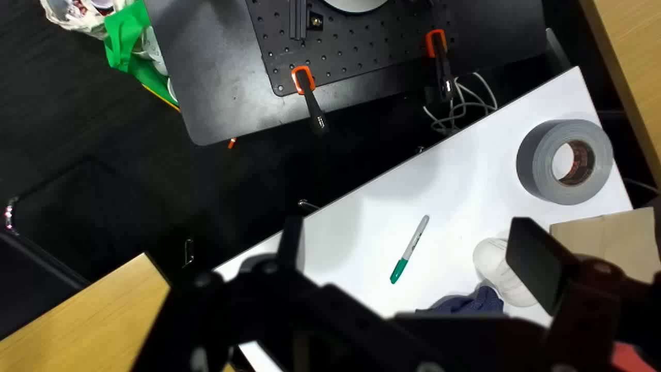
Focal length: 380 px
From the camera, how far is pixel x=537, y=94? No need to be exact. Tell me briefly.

It's 26 inches away.

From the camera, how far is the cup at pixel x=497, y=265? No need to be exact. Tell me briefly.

It's 24 inches away.

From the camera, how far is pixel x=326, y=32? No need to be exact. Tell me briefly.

It's 22 inches away.

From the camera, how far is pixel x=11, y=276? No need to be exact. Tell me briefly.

It's 45 inches away.

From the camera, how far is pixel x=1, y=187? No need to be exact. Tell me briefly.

It's 49 inches away.

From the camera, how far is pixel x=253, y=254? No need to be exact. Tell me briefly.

It's 25 inches away.

